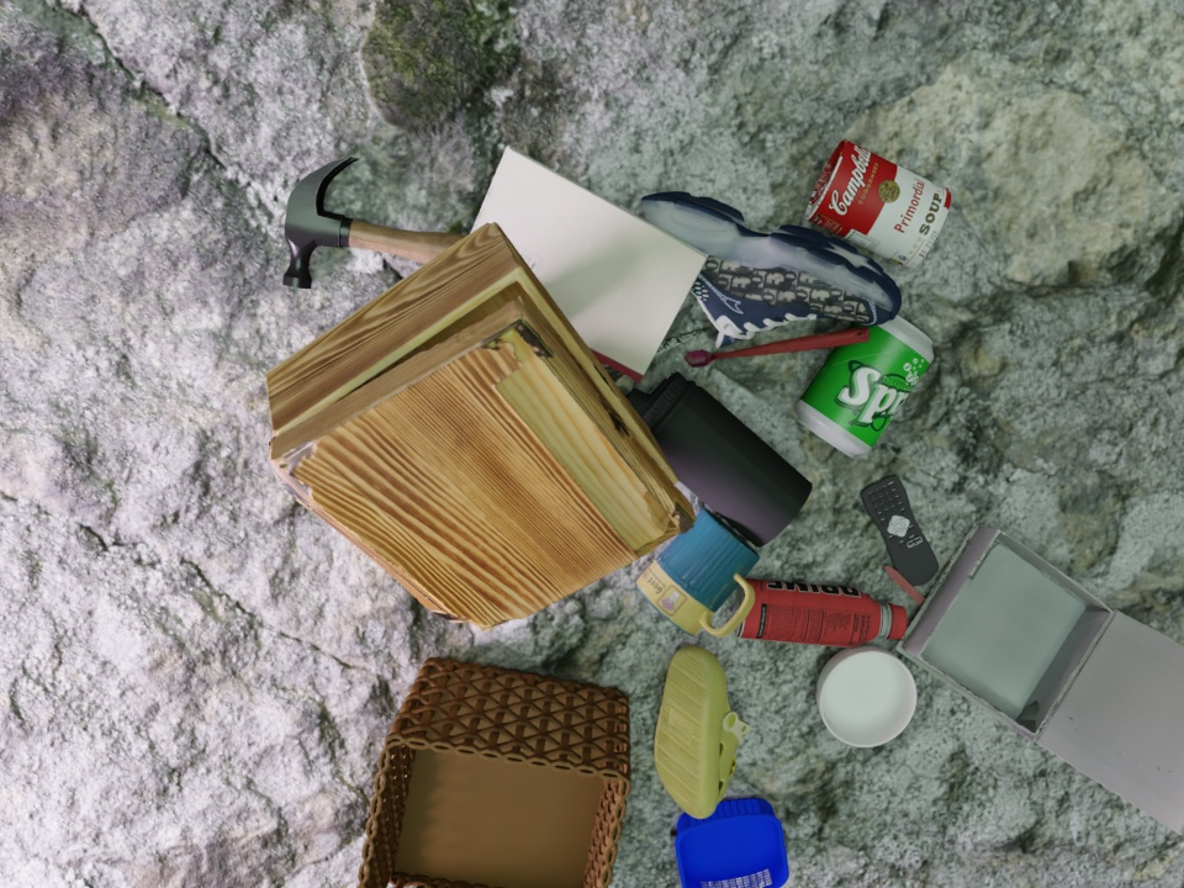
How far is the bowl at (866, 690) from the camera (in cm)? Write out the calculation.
Opposite edges: (866, 645), (866, 748)
Real span across the view ≈ 10.9 cm
Span in the image = 748 − 645 = 103 px
Focal length ≈ 1130 px
Distance from the camera = focal length × real span ÷ span in the image = 1130 × 10.9 ÷ 103 = 119.6 cm
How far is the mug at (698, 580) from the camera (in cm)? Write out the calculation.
Opposite edges: (733, 528), (658, 612)
Real span across the view ≈ 11.3 cm
Span in the image = √((733 − 658)² + (612 − 528)²) = 113 px
Distance from the camera = focal length × real span ÷ span in the image = 1130 × 11.3 ÷ 113 = 113.0 cm
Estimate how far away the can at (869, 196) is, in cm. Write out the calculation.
Opposite edges: (819, 176), (938, 234)
Real span across the view ≈ 13.0 cm
Span in the image = √((938 − 819)² + (234 − 176)²) = 132 px
Distance from the camera = focal length × real span ÷ span in the image = 1130 × 13.0 ÷ 132 = 111.3 cm
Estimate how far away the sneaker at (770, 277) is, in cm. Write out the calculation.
Opposite edges: (641, 215), (901, 294)
Real span across the view ≈ 26.4 cm
Span in the image = √((901 − 641)² + (294 − 215)²) = 272 px
Distance from the camera = focal length × real span ÷ span in the image = 1130 × 26.4 ÷ 272 = 109.7 cm
